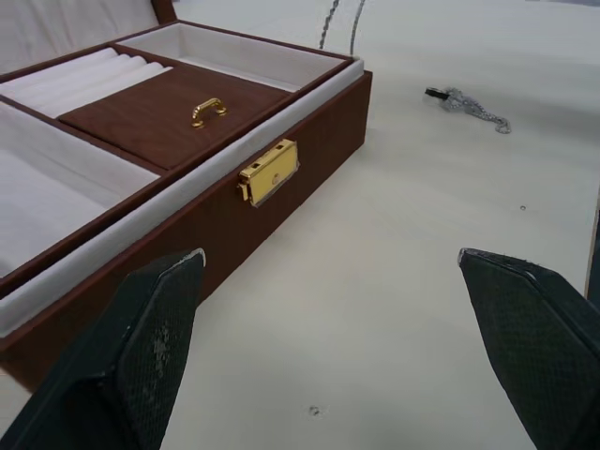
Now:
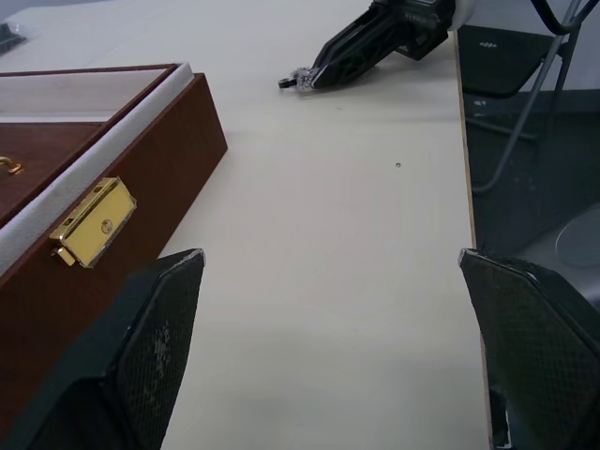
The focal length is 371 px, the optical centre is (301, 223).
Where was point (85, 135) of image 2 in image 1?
[277, 99]
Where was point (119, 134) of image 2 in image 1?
[302, 106]
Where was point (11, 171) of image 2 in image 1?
[218, 112]
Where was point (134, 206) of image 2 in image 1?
[296, 169]
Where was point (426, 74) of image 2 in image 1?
[574, 128]
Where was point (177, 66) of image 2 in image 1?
[354, 60]
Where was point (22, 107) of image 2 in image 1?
[204, 56]
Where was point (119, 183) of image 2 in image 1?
[294, 146]
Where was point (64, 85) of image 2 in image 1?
[248, 48]
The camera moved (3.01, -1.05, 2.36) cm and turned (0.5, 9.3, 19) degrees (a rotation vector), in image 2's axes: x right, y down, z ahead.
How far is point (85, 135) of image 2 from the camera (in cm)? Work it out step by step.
Same point in image 1: (277, 99)
Lens distortion: small
Without the rotation = (277, 99) rotated by (-0.5, -9.3, -19) degrees = (176, 124)
Disparity in x = 176 - 85 = 91 px
Pixels from centre = 176 - 301 = -125 px
Depth = (focal length * move right - pixels from centre * move ahead) / disparity = (371 * 3.01 - (-125) * 2.36) / 91 = (1116.71 - (-295)) / 91 = 1411.71 / 91 = 15.5 cm
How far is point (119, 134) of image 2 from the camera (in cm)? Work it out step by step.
Same point in image 1: (302, 106)
Lens distortion: small
Without the rotation = (302, 106) rotated by (-0.5, -9.3, -19) degrees = (204, 123)
Disparity in x = 204 - 119 = 85 px
Pixels from centre = 204 - 301 = -97 px
Depth = (focal length * move right - pixels from centre * move ahead) / disparity = (371 * 3.01 - (-97) * 2.36) / 85 = (1116.71 - (-228.92)) / 85 = 1345.63 / 85 = 15.8 cm
